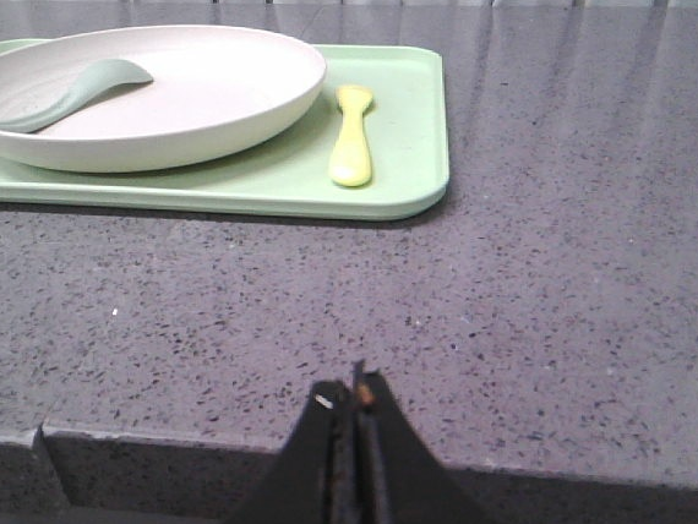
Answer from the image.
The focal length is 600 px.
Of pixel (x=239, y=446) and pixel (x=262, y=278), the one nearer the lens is pixel (x=239, y=446).
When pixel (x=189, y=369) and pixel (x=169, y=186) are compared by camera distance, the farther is pixel (x=169, y=186).
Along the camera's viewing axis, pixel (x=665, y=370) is 0.204 m out.
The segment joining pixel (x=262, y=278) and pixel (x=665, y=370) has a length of 0.150 m.
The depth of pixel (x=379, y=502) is 0.073 m.
